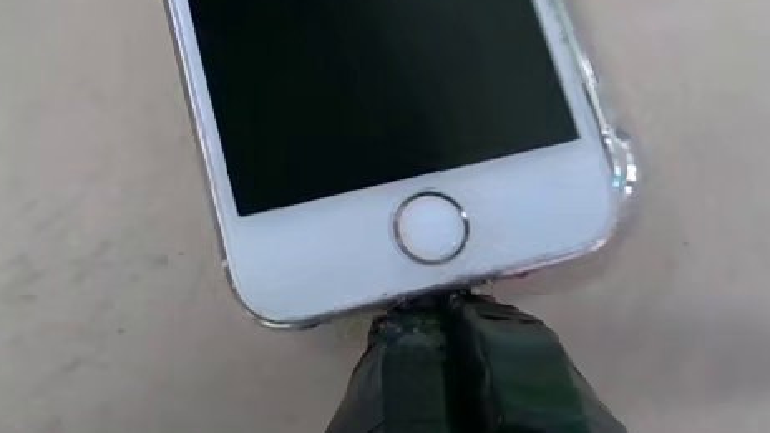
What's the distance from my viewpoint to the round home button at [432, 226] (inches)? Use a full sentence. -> From the lens, the round home button at [432, 226] is about 3.8in away.
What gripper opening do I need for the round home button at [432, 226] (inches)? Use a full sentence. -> The width of the round home button at [432, 226] is 0.4in.
